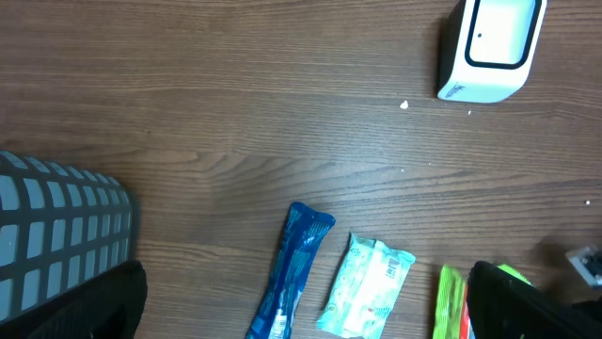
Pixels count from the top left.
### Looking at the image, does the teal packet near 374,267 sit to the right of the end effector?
Yes

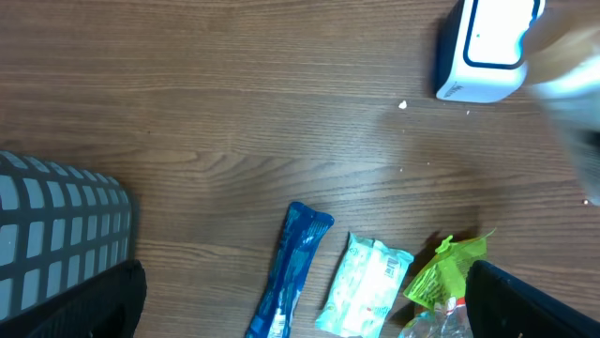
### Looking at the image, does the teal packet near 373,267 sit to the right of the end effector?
Yes

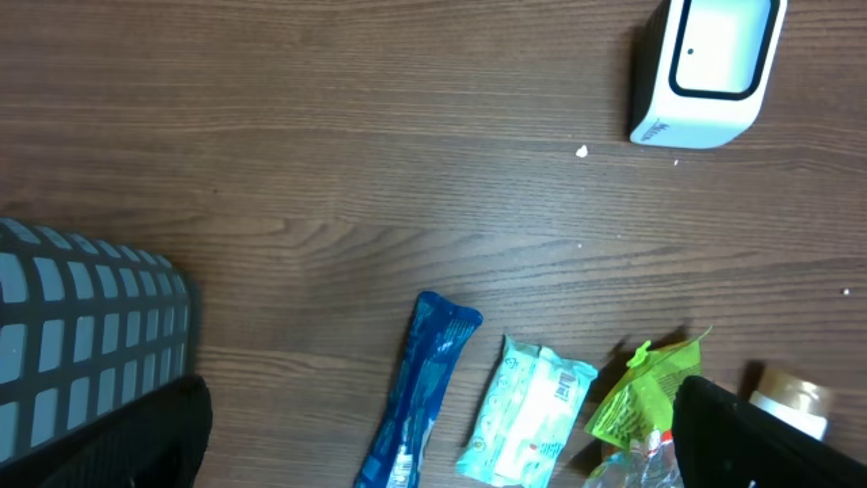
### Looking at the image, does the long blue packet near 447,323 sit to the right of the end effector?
Yes

